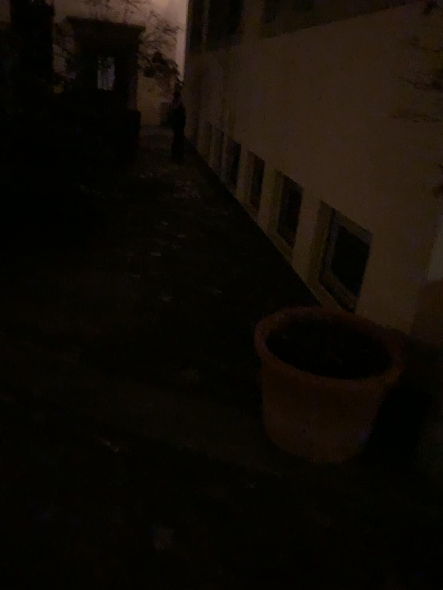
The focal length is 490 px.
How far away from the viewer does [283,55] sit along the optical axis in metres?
4.12

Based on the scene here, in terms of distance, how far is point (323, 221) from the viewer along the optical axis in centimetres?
335

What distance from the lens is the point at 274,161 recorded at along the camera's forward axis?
4070 millimetres

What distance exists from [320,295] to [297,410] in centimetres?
157

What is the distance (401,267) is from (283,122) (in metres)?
2.19

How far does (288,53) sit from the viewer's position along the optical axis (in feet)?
13.2

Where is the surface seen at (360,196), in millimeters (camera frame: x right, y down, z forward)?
(749, -499, 2631)

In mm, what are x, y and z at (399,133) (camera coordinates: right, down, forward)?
(813, -706, 2229)

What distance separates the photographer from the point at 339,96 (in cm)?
290

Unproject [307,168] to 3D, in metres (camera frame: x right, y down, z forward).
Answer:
(0.59, -0.83, 3.37)

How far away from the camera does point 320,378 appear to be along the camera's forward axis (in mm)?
1749

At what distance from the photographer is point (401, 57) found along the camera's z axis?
2.20m

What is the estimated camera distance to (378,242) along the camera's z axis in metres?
2.40

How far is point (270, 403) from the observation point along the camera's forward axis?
6.40 ft
